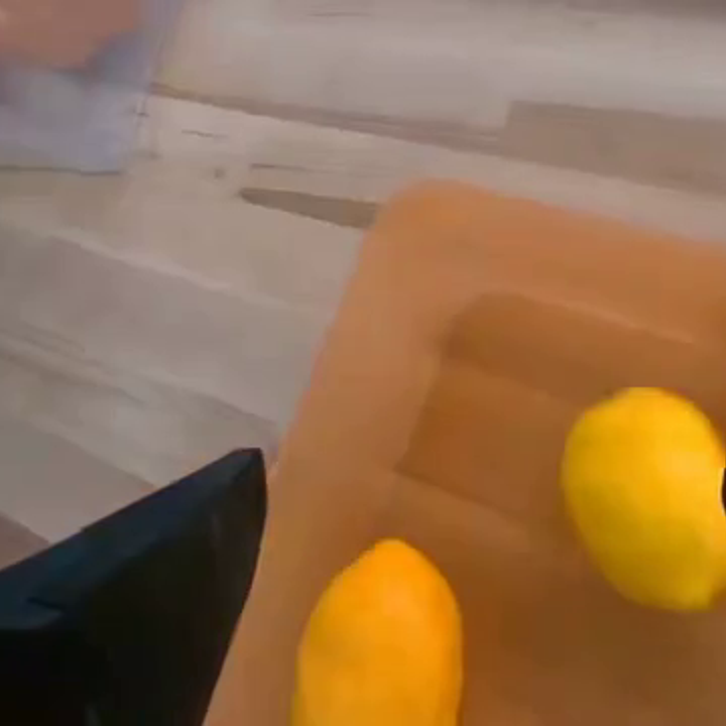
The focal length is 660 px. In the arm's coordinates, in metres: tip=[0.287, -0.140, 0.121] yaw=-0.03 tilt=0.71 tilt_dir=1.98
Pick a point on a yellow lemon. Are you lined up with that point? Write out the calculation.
Yellow lemon: pixel (644, 460)
Going straight down, the gripper lands at: (590, 505)
Error right in the picture ≈ 0.017 m
Error up in the picture ≈ 0.013 m
Picture right, in the arm's axes = (cos(yaw), sin(yaw)) = (cos(-0.03), sin(-0.03)) = (1.000, -0.030)
Picture up, in the arm's axes = (-sin(yaw), cos(yaw)) = (0.030, 1.000)
Move = error right × picture right + error up × picture up = 0.017 × (1.000, -0.030) + 0.013 × (0.030, 1.000) = (0.017, 0.012) m
Goal = tip + move = (0.287, -0.140) + (0.017, 0.012) = (0.304, -0.128) m
Length of the move = √(0.017² + 0.012²) = 0.021 m
Lined up (within 0.02 m)? 0.021 ≥ 0.02, so no
